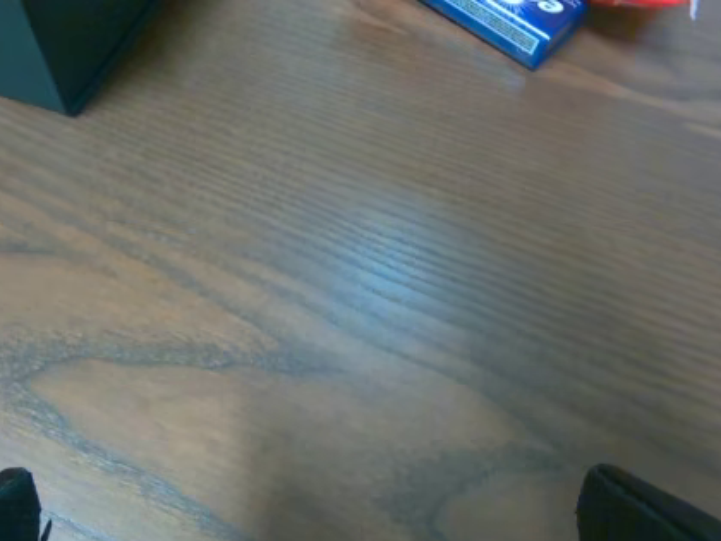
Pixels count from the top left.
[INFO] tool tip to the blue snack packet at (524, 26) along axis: 0.22 m
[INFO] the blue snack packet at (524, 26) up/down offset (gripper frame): 0.08 m up
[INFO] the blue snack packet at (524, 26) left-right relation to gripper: right
